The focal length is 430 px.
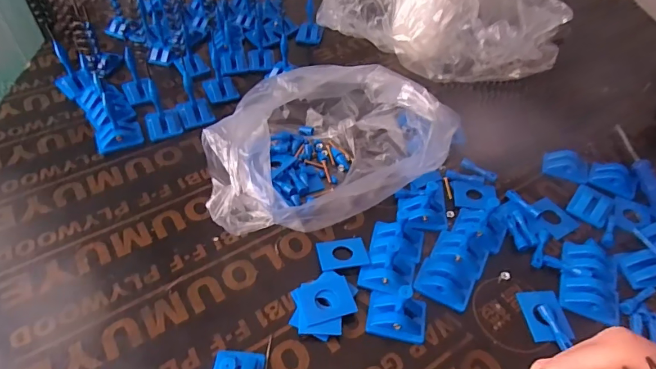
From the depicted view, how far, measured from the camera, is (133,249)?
1.213 feet

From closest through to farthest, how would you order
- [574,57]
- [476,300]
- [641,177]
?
[476,300]
[641,177]
[574,57]

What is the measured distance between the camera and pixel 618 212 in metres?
0.416

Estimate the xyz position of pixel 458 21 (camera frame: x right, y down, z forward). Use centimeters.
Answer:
(15.4, -19.2, 50.4)

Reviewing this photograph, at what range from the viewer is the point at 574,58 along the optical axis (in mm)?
637

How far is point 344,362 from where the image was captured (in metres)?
0.312

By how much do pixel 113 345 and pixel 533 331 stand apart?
31.7 centimetres

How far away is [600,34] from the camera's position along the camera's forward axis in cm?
68.6

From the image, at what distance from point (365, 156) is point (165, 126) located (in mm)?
218

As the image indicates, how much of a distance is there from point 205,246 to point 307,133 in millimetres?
170

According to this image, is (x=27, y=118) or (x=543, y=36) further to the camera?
(x=543, y=36)

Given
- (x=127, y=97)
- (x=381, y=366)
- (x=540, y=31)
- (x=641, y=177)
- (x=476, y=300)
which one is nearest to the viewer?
(x=381, y=366)

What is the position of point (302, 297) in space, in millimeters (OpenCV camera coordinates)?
(-20, 88, 337)

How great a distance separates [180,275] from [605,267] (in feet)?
1.164

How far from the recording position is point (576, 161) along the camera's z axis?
44.7 cm

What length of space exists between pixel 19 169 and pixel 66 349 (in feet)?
0.703

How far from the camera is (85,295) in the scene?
0.337m

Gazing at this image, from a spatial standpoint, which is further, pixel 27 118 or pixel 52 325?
pixel 27 118

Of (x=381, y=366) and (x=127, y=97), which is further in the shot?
(x=127, y=97)

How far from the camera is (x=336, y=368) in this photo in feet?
1.014

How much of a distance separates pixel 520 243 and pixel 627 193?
0.478 feet

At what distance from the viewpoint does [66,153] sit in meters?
0.444

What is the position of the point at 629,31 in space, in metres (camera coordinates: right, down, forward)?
(0.482, -0.245, 0.686)
